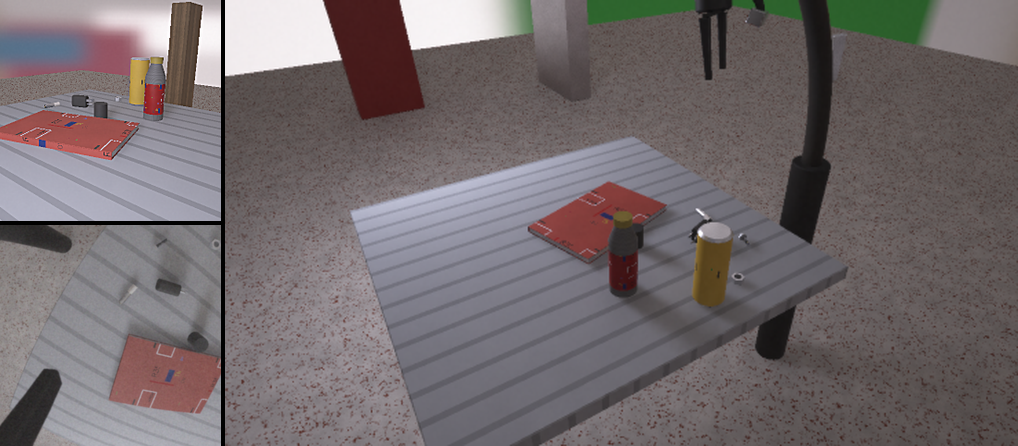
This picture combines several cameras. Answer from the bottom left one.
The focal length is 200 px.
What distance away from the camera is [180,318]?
380 mm

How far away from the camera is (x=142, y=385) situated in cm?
42.2

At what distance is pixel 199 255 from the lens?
0.335 meters

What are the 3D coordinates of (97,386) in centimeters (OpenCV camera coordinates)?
(-3.2, 11.7, 44.1)

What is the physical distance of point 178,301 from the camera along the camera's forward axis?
369mm

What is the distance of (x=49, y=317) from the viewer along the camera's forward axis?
15.41 inches

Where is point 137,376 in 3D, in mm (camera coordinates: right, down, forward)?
(57, 89, 414)

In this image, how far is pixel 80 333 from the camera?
40.0 cm

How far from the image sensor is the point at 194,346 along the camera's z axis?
1.175ft

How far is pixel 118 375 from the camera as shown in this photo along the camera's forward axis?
414 millimetres

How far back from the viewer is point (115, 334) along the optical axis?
397 mm
